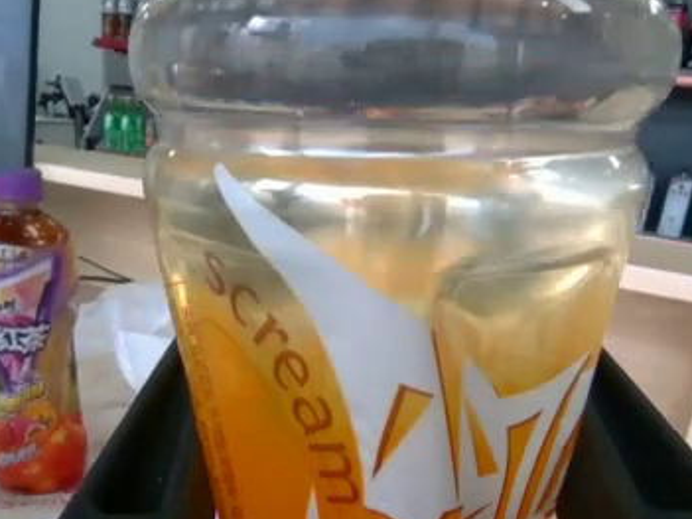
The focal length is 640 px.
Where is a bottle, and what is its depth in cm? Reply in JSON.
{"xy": [28, 334], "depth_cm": 40.4}
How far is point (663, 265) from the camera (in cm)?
48.3
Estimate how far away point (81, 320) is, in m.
0.451
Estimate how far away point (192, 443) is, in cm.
9.0
